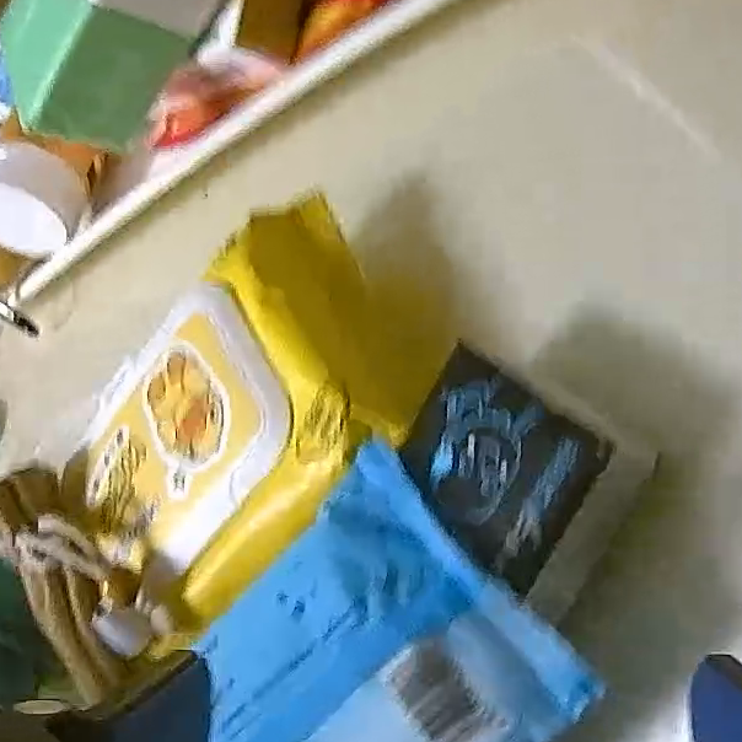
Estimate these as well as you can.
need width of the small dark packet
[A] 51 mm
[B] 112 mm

A

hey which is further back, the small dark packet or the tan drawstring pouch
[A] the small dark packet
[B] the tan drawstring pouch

B

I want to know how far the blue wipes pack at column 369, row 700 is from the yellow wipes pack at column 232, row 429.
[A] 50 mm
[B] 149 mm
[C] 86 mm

C

